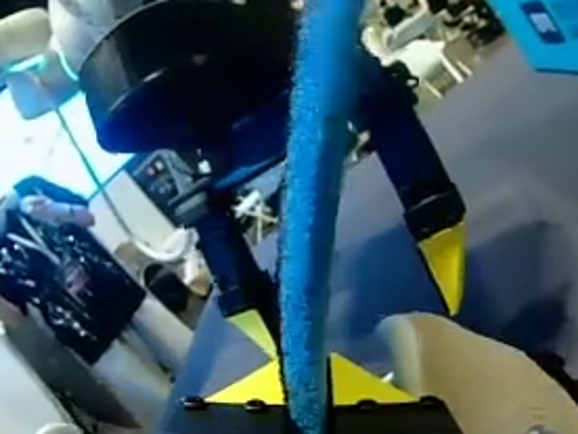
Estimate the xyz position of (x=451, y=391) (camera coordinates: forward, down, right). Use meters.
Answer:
(0.090, 0.040, 0.036)

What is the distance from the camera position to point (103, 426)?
245.1 cm

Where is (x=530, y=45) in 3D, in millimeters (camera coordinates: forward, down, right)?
(456, -210, 297)

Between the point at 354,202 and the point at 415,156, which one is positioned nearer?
the point at 415,156

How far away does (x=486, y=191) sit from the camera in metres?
0.372

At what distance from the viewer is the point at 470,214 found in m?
0.366

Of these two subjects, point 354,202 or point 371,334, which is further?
point 354,202

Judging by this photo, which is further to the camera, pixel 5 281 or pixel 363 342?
pixel 5 281

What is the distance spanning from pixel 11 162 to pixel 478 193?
186.7cm

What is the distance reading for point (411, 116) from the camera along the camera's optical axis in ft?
0.537

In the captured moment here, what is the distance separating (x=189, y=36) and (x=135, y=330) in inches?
59.23

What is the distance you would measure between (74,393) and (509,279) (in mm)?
2883

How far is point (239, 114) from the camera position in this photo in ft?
0.590

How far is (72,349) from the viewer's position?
1.405 meters

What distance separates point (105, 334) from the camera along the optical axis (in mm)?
1400

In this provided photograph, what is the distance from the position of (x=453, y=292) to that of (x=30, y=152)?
193.1 cm

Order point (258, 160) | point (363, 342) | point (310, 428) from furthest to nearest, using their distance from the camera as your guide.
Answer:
point (363, 342)
point (258, 160)
point (310, 428)

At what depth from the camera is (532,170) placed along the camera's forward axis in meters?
0.338

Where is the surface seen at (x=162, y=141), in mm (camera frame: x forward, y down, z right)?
(171, -30, -51)

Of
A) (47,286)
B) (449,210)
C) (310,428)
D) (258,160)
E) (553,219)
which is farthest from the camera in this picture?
(47,286)

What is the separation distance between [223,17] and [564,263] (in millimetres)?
233

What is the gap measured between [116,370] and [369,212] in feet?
4.058

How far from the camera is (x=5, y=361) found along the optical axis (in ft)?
7.988
